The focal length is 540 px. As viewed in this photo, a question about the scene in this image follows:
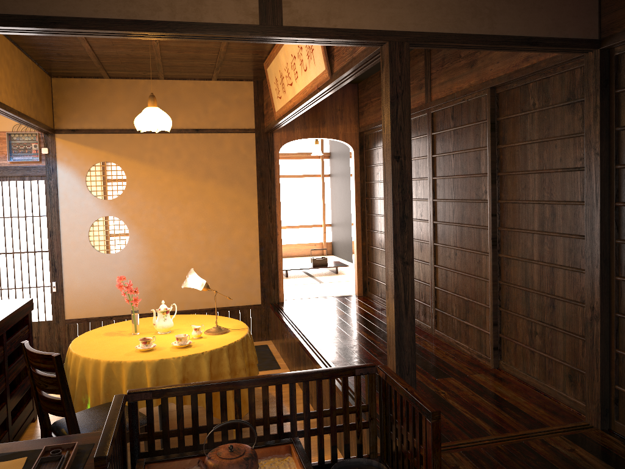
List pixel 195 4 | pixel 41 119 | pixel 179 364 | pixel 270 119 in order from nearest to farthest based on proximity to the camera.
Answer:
pixel 195 4 < pixel 179 364 < pixel 41 119 < pixel 270 119

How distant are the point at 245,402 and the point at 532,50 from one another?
2.94m

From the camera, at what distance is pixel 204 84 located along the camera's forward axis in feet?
20.0

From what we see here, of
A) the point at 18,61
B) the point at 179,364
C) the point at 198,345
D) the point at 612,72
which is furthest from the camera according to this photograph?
the point at 18,61

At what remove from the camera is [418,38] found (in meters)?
2.55

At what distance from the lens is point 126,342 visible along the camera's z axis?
3.95 m

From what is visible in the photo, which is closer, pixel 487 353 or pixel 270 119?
pixel 487 353

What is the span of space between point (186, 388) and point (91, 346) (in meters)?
1.87

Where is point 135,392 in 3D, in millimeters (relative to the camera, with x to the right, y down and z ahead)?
(-743, 730, 2268)

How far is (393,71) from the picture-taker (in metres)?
2.52

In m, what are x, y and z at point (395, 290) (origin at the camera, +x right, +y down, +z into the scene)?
(0.40, 0.34, 2.57)

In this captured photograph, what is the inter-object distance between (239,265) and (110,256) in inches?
55.8

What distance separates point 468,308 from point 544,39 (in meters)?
2.22

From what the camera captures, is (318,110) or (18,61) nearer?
(18,61)

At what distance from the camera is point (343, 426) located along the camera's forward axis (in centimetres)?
251

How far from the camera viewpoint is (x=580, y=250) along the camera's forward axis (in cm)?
308

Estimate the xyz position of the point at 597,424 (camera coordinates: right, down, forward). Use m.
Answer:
(1.53, 1.10, 2.91)

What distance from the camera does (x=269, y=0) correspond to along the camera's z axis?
237 cm

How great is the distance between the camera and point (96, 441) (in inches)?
85.7

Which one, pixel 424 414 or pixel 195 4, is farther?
pixel 195 4

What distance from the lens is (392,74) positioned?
2.52m

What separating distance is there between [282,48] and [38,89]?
8.15 feet

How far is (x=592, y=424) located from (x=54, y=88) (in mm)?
5685
